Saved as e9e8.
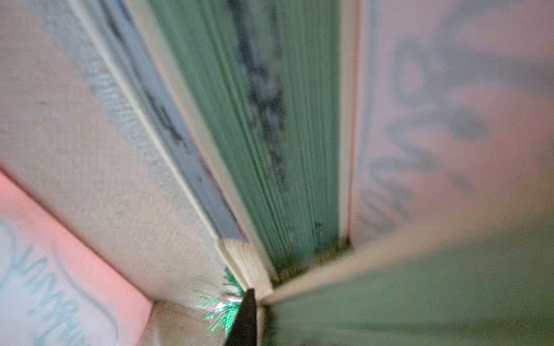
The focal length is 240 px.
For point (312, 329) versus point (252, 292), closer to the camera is point (312, 329).
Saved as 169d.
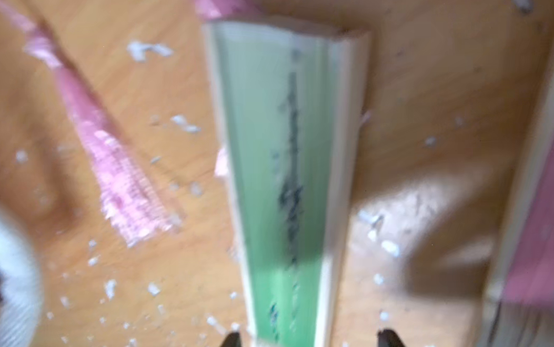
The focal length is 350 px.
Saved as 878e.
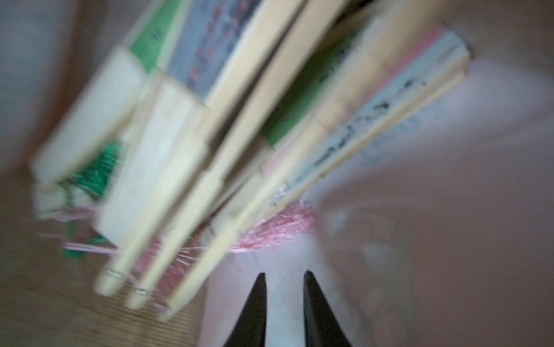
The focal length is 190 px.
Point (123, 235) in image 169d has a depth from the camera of 0.171 metres.
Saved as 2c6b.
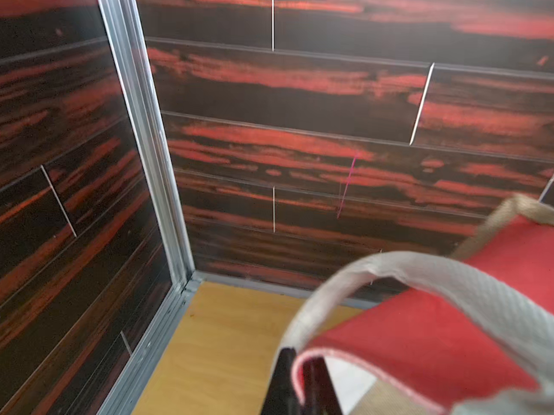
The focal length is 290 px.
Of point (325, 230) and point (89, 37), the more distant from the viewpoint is point (325, 230).
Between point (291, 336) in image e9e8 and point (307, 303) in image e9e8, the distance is 0.019 metres.
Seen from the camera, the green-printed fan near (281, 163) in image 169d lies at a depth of 0.093 metres.
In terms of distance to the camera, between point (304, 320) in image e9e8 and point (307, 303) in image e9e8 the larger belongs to point (307, 303) in image e9e8.
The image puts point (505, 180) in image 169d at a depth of 0.075 metres.
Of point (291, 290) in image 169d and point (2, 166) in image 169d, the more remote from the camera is point (2, 166) in image 169d.
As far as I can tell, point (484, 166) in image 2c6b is 0.426 metres from the camera.
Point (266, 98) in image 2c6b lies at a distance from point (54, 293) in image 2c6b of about 0.394 metres.
